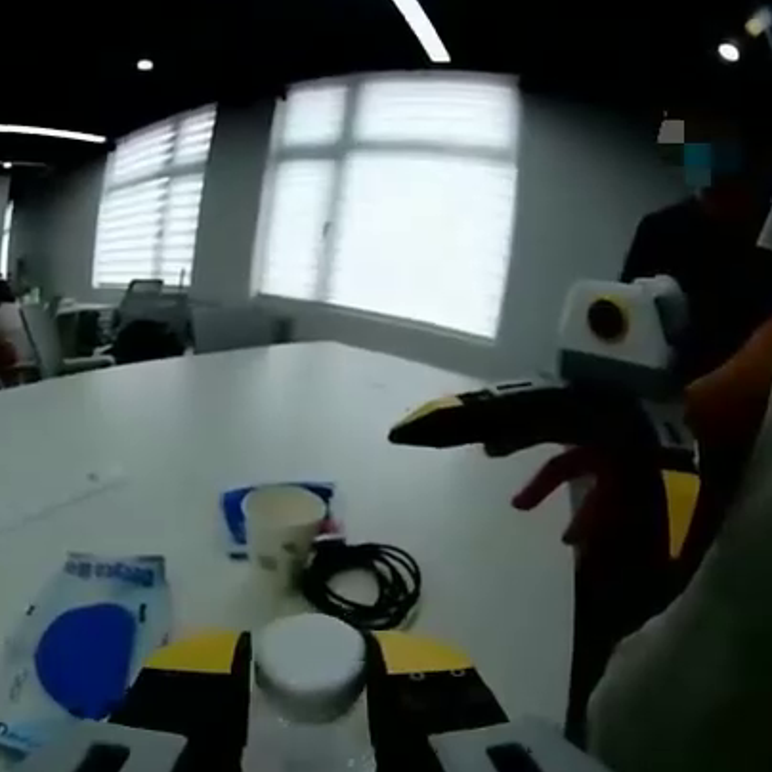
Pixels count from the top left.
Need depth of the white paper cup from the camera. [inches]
Maybe 14.1 in.
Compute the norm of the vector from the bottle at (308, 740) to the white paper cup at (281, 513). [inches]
7.8 in or so.
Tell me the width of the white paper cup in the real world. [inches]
Best guess: 2.5 in.
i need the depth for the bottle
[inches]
Estimated at 8.4 in.
